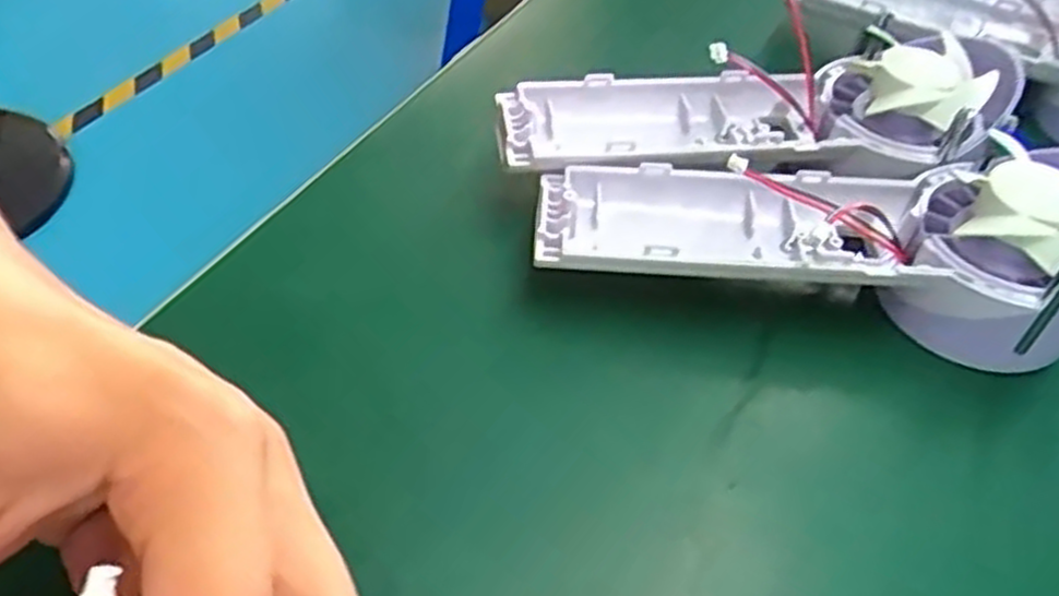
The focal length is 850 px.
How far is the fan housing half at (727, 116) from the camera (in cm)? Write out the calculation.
Edges: (500, 116), (1019, 99)
Actual size ≈ 18.0 cm
Size in the image = √((1019 − 500)² + (116 − 99)²) = 519 px
Depth = focal length × actual size ÷ size in the image = 850 × 18.0 ÷ 519 = 29.5 cm
